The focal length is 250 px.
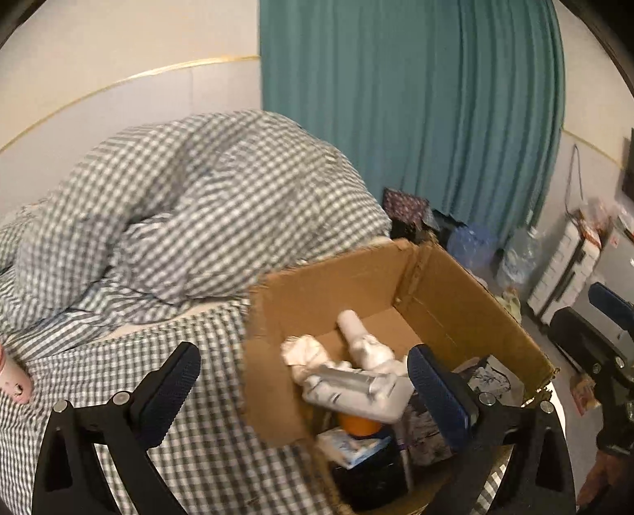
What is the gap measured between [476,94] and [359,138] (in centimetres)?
115.8

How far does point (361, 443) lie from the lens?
0.199 meters

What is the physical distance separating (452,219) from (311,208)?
2.099 m

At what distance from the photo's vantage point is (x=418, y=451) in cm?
18.6

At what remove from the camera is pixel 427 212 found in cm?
190.1

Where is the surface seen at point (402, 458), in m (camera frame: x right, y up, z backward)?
(0.092, -0.201, -0.185)

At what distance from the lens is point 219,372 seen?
0.337m

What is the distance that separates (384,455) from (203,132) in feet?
1.789

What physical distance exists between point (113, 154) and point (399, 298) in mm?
540

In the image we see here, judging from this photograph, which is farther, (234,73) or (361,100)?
(361,100)

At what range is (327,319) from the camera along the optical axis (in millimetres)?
374

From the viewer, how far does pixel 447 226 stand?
199.3 cm

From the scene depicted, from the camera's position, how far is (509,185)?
1502 millimetres

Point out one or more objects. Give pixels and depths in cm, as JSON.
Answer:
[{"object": "checked bedsheet", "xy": [121, 361], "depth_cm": 32.2}, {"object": "light blue packet", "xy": [350, 445], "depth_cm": 19.6}]

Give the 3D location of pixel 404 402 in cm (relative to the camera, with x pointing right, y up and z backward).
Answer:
(8.2, -13.0, -19.4)

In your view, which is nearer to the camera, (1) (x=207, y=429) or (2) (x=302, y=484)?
(2) (x=302, y=484)

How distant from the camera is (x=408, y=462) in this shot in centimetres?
18.1

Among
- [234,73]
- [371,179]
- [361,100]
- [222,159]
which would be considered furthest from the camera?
[371,179]
